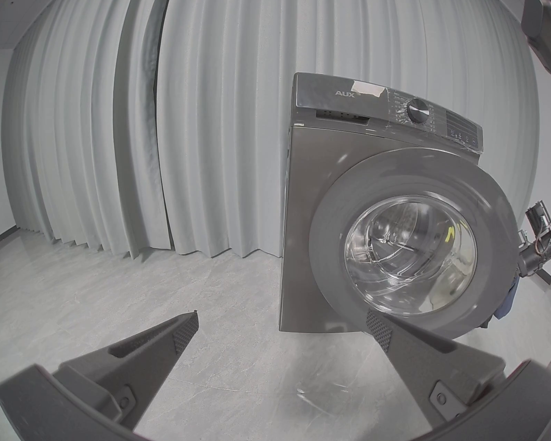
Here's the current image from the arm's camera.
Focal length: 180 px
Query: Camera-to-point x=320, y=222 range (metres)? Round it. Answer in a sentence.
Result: The depth at point x=320, y=222 is 0.42 m.
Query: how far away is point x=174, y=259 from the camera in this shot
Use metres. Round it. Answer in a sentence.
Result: The depth of point x=174, y=259 is 1.07 m.
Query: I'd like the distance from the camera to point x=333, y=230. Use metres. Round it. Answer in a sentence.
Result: Point x=333, y=230 lies at roughly 0.43 m from the camera.
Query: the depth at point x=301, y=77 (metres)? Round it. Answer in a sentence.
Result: The z-distance from the camera to point x=301, y=77 is 0.32 m.
